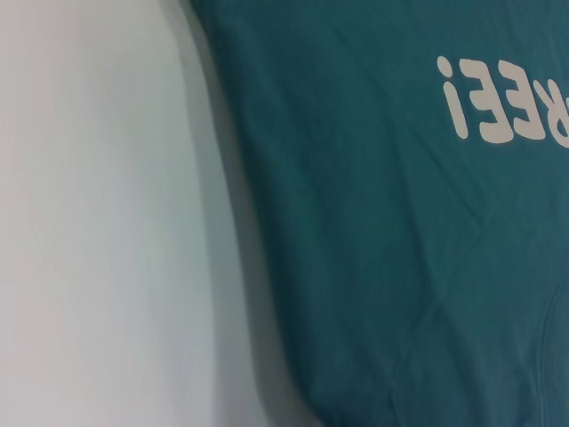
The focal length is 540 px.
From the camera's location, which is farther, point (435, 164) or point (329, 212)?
point (435, 164)

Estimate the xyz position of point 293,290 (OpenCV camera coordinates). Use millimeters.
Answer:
(6, 28, 205)

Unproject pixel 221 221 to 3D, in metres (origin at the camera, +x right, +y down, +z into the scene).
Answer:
(-0.021, 0.002, 0.203)

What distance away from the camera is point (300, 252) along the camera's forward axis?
20.8 cm

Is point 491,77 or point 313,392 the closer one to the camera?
point 313,392

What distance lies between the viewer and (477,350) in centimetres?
25.3

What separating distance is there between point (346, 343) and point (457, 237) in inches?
3.75

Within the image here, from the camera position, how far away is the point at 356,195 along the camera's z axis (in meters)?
0.236

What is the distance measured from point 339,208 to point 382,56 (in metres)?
0.100

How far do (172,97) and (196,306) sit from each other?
8.0cm

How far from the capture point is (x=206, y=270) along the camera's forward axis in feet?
0.636

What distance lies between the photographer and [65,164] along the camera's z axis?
17.7 cm

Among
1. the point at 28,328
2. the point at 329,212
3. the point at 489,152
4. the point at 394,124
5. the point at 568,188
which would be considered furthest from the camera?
the point at 568,188

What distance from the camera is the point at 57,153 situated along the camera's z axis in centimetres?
17.7

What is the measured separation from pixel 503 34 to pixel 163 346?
12.33 inches

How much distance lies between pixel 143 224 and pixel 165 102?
5.0 cm

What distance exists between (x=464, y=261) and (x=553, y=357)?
0.077 m

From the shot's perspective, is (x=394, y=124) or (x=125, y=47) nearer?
(x=125, y=47)

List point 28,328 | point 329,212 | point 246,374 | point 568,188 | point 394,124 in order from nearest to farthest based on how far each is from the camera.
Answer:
point 28,328
point 246,374
point 329,212
point 394,124
point 568,188

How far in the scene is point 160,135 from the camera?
0.200 meters

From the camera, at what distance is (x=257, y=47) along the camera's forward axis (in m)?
0.230

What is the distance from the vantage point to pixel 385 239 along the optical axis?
23.9 centimetres

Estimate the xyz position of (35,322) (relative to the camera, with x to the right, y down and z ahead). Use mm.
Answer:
(-71, 31, 159)
